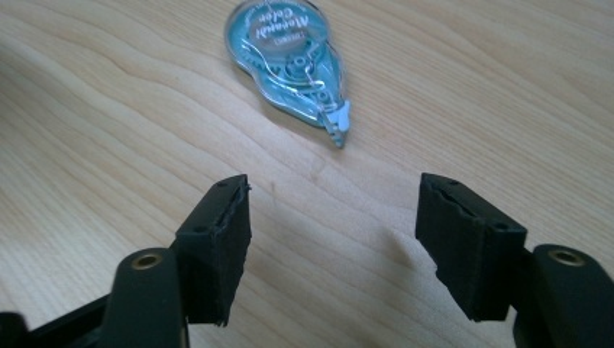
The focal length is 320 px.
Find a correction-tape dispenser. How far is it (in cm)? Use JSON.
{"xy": [278, 44], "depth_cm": 14.3}
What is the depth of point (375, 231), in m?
0.118
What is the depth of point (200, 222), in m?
0.070
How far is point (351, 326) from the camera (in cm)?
10.3
